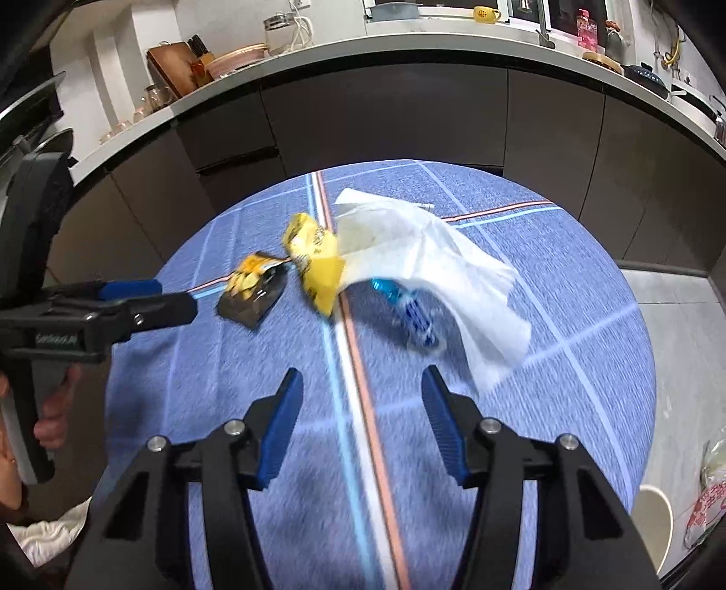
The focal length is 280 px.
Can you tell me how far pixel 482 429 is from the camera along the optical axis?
2.86 inches

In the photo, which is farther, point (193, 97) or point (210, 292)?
point (193, 97)

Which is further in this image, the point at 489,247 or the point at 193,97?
the point at 193,97

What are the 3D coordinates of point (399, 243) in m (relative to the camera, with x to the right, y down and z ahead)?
(0.024, -0.040, 0.187)

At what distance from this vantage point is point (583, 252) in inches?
8.53

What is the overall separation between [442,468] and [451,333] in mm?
95

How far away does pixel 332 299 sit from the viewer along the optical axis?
20.3 centimetres

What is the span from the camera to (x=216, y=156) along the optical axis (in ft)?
2.53

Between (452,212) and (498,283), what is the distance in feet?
0.39

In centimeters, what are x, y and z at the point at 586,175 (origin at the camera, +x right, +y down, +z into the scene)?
(73.2, -41.5, 62.5)

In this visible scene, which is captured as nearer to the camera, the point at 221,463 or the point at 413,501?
the point at 221,463

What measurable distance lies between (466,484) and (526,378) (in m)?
0.12

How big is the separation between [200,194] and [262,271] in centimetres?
90.8

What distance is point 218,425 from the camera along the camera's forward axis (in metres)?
0.17

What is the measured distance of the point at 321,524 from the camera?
0.397ft

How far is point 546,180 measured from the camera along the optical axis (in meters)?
0.69

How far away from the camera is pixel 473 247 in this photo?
22.2 centimetres

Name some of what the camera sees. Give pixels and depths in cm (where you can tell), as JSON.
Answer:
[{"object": "bottle", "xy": [410, 313], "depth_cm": 17.2}, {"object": "white bin", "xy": [654, 517]}, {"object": "towel", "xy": [435, 258], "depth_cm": 16.7}, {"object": "packet", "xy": [254, 291], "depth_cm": 22.0}, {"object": "plastic bag", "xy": [707, 499]}]
